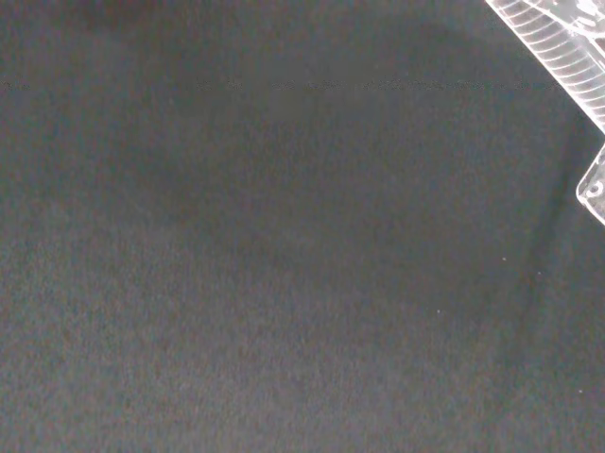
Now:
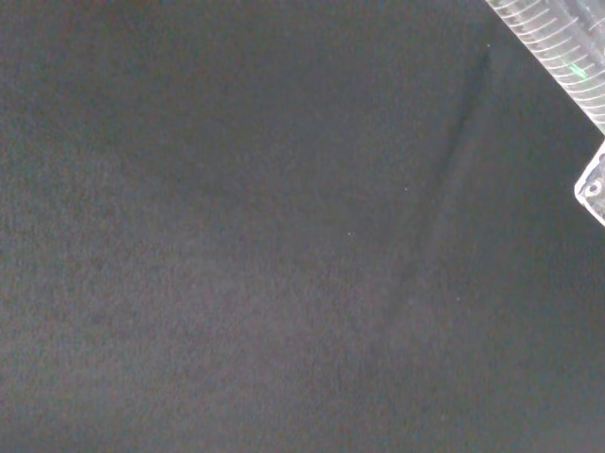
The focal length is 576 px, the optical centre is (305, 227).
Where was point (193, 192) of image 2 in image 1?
[262, 267]
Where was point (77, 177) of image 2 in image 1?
[145, 255]
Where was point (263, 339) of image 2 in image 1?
[343, 435]
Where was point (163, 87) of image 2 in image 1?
[230, 160]
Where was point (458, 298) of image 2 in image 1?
[580, 392]
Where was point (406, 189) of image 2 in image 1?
[503, 260]
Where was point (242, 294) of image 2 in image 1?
[317, 382]
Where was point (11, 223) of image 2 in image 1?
[81, 303]
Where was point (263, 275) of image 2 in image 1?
[340, 359]
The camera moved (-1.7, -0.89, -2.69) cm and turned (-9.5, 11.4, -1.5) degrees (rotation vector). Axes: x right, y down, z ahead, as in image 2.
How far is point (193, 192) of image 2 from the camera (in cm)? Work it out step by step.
Same point in image 1: (262, 267)
Lens distortion: small
Corrected for the turn = (262, 267) rotated by (9.5, -11.4, 1.5) degrees = (143, 168)
Shift in x = 143 - 193 = -50 px
Pixels from centre = 143 - 305 = -162 px
Depth = (focal length * move right - pixels from centre * move ahead) / shift = (576 * (-1.7) - (-162) * (-2.69)) / (-50) = (-979.2 - 435.78) / (-50) = -1414.98 / (-50) = 28.3 cm
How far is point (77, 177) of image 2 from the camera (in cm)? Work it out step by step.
Same point in image 1: (145, 255)
Lens distortion: small
Corrected for the turn = (145, 255) rotated by (9.5, -11.4, 1.5) degrees = (11, 151)
Shift in x = 11 - 77 = -66 px
Pixels from centre = 11 - 305 = -294 px
Depth = (focal length * move right - pixels from centre * move ahead) / shift = (576 * (-1.7) - (-294) * (-2.69)) / (-66) = (-979.2 - 790.86) / (-66) = -1770.06 / (-66) = 26.8 cm
